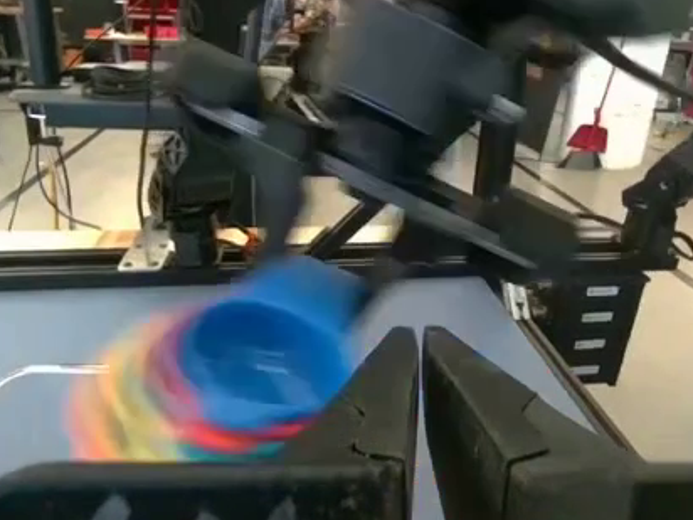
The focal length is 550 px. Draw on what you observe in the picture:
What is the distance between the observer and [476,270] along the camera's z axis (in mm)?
688

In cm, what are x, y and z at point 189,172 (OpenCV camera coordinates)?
(-17.2, -9.6, 60.7)

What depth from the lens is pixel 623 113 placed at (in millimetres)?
3873

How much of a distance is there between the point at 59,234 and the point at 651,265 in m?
0.805

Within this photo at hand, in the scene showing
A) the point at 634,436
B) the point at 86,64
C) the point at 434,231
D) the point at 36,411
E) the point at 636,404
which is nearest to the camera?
the point at 434,231

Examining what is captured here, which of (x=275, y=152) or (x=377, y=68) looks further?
(x=275, y=152)

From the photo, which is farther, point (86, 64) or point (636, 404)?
point (636, 404)

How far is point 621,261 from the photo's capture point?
27.57 inches

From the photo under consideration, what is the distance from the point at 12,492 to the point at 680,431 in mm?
1937

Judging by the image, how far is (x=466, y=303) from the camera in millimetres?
623

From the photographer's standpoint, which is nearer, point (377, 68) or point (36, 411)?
point (377, 68)

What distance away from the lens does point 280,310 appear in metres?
0.197

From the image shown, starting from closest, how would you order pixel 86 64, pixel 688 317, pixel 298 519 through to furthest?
1. pixel 298 519
2. pixel 86 64
3. pixel 688 317

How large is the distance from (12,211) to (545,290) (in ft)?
10.947

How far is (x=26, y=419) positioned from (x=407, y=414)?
0.459 meters

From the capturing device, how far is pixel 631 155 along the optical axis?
4.016m

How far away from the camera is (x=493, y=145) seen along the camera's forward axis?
624 millimetres

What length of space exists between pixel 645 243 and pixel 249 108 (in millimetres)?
649

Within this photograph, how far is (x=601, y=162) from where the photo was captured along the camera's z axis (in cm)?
403.3

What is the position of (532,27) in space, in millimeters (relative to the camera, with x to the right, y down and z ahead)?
(61, -76, 174)

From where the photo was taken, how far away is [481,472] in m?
0.067

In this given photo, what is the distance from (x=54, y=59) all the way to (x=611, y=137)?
3.893 meters

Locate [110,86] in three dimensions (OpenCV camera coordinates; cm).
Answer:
(-43.7, -32.2, 102.2)
